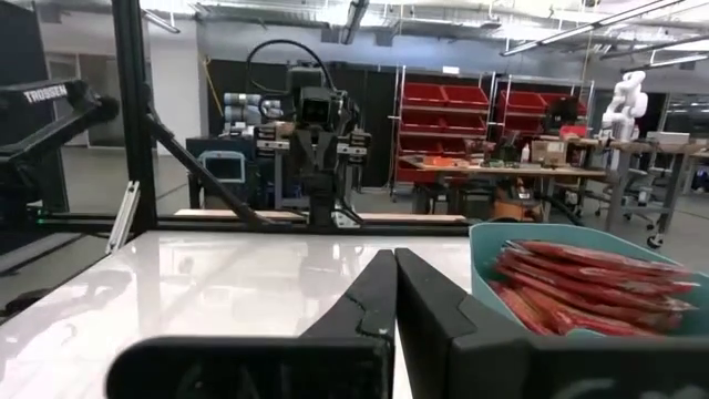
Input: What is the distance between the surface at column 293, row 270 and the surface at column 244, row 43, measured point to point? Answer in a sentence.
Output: The 3D distance between the surface at column 293, row 270 and the surface at column 244, row 43 comes to 5.19 m.
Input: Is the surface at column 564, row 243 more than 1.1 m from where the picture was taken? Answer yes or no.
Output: no
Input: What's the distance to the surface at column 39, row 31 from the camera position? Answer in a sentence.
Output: Looking through the camera, the surface at column 39, row 31 is about 2.73 m away.
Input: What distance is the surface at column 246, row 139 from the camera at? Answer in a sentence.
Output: The distance from the camera to the surface at column 246, row 139 is 2.70 m.
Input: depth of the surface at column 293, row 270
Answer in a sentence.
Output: The surface at column 293, row 270 is at a depth of 0.58 m.
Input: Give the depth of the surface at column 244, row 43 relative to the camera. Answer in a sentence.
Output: Measured from the camera, the surface at column 244, row 43 is 4.98 m away.
